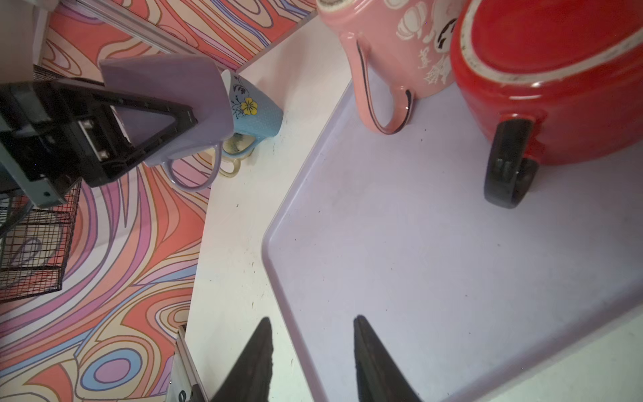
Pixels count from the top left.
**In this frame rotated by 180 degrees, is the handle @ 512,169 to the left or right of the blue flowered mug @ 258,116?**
Left

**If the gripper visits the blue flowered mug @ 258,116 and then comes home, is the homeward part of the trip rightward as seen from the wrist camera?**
Yes

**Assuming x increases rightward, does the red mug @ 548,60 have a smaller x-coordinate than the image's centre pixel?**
No

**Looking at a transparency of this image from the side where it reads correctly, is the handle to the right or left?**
Right

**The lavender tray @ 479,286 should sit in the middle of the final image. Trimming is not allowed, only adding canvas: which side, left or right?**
Right

